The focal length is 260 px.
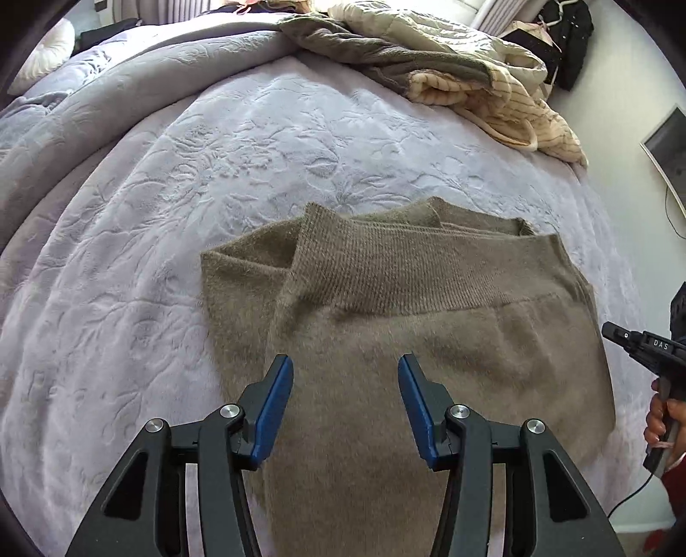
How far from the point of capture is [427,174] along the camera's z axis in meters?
0.259

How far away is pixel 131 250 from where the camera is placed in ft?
0.524

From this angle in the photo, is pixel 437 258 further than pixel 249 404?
Yes

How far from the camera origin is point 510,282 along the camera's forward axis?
0.213 metres

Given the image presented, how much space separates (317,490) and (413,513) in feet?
0.234

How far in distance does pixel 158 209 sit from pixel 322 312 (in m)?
0.165

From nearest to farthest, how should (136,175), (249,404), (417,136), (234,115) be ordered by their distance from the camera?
1. (249,404)
2. (136,175)
3. (234,115)
4. (417,136)

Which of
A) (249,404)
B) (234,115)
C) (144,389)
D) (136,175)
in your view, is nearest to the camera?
(249,404)

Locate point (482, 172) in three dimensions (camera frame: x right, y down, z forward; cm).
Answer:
(18.1, -15.5, 28.4)

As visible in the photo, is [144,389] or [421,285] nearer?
[144,389]

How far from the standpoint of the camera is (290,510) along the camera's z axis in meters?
0.115

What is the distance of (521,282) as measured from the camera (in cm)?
21.6

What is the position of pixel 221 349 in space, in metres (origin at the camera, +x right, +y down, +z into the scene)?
(-0.075, 0.036, 0.149)

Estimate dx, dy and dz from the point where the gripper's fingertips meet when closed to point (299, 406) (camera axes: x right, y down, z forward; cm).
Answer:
(-2.6, 3.3, 1.3)

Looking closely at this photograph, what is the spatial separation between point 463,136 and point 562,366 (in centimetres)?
32.8

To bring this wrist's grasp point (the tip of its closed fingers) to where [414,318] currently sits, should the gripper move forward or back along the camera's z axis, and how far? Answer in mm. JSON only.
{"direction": "forward", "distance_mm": 51}

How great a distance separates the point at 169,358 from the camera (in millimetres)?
145

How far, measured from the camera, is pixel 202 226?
18.0cm

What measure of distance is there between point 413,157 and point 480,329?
0.655 feet

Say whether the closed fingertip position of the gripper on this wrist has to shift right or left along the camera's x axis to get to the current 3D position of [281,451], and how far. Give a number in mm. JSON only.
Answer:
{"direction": "left", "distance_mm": 35}

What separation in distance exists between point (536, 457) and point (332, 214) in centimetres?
19.0

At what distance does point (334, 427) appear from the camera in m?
0.141

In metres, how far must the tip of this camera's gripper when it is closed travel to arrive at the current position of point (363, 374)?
0.034

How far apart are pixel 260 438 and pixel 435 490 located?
5.66 inches

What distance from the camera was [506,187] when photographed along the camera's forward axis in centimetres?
28.6

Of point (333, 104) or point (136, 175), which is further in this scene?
point (333, 104)

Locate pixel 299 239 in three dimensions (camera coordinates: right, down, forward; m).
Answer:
(-0.032, -0.037, 0.184)
